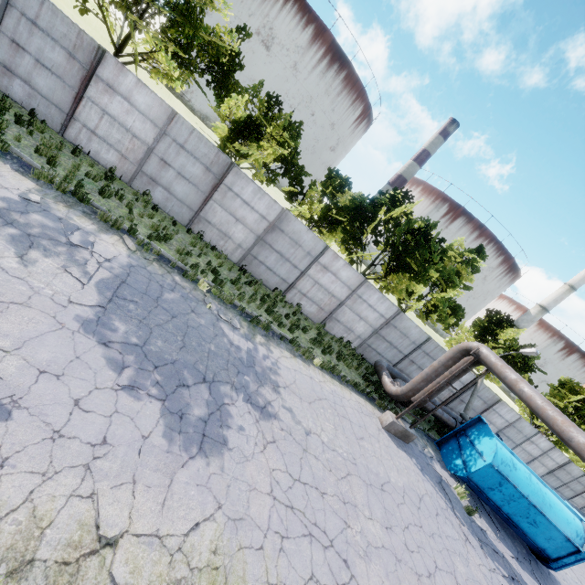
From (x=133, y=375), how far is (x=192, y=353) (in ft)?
6.14

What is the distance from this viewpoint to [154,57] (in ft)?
41.9

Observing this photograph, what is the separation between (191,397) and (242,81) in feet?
242

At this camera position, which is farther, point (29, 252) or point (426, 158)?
point (426, 158)

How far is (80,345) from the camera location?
18.7 ft

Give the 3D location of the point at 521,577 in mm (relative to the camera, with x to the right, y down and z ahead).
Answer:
(8831, 10982, 11281)

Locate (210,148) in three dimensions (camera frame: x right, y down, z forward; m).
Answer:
(-3.47, -6.10, 12.40)

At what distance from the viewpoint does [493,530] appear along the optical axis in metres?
12.6

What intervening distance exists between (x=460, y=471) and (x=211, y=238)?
16.0m

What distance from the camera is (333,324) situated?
16.8 metres

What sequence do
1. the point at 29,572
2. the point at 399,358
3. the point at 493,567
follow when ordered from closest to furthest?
1. the point at 29,572
2. the point at 493,567
3. the point at 399,358

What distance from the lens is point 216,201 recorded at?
13.2m

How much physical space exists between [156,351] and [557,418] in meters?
11.2

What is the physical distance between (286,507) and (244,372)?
11.7 ft

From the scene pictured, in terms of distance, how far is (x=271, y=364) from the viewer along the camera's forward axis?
399 inches

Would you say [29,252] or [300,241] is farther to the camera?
[300,241]

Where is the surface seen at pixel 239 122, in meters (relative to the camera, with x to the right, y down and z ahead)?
(-2.82, -8.98, 15.41)

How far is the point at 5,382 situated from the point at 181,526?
134 inches

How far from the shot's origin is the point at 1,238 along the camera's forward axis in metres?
6.24

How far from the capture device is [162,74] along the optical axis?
44.9 ft

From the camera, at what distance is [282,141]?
18359 millimetres

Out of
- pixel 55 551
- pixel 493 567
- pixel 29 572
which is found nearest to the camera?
pixel 29 572

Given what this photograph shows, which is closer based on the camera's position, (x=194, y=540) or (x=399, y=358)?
(x=194, y=540)
